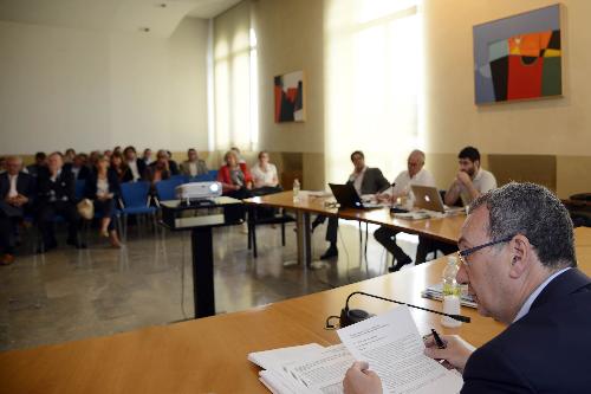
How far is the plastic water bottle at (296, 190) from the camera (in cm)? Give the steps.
Edge pixels: (296, 178), (296, 201)
Real span ≈ 26.9 cm
Apparent span = 201 − 178 = 23 px
Focal length ≈ 510 px
Depth = focal length × real span / apparent span = 510 × 26.9 / 23 = 596.5 cm
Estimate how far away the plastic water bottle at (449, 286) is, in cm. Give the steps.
Edge pixels: (449, 255), (451, 328)
Real span ≈ 28.5 cm
Apparent span = √((451 − 449)² + (328 − 255)²) = 73 px
Depth = focal length × real span / apparent span = 510 × 28.5 / 73 = 199.1 cm
